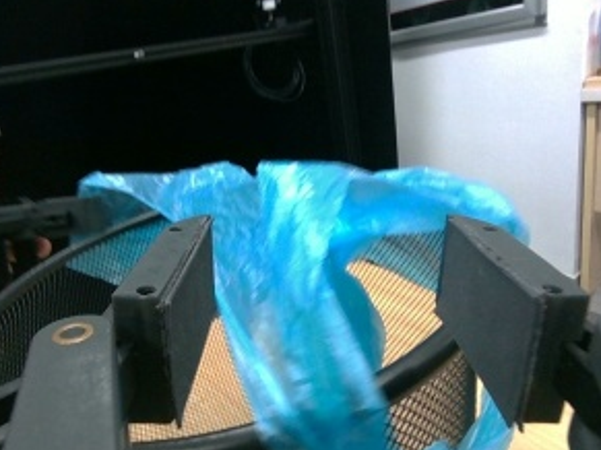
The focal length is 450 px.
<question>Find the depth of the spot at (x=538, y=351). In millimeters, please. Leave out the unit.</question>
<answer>72</answer>
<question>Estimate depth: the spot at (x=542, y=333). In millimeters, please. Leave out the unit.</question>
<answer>71</answer>
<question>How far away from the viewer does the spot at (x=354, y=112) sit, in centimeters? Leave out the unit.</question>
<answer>163.7</answer>
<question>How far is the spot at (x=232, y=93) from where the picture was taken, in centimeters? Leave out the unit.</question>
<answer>156.2</answer>
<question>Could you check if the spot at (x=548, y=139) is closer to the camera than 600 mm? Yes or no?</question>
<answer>no</answer>
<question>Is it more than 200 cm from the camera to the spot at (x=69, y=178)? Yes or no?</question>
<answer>no</answer>
